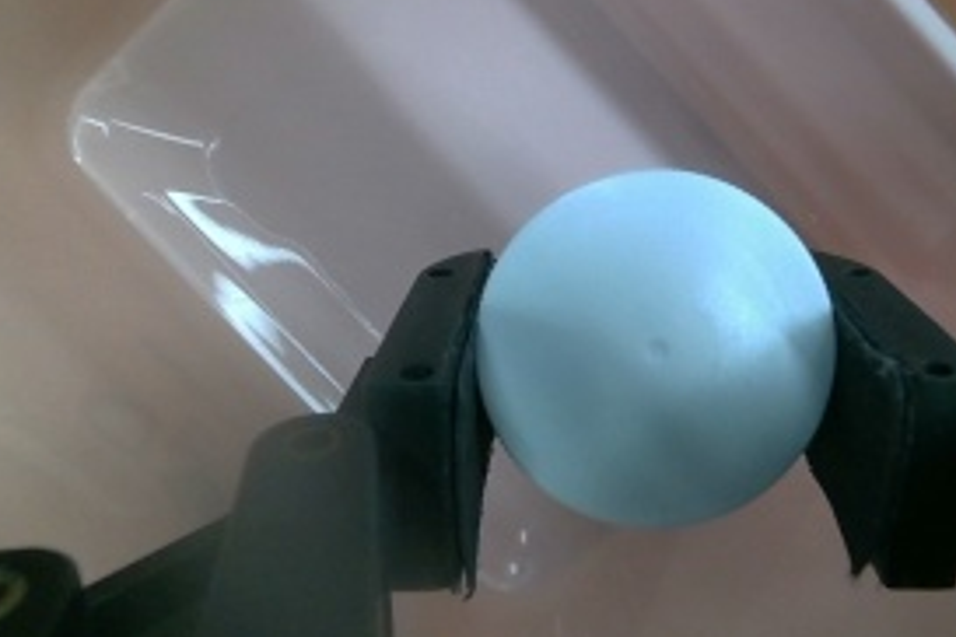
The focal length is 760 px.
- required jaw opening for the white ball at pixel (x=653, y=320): 4.1 cm
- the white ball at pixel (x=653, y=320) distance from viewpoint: 8.3 cm
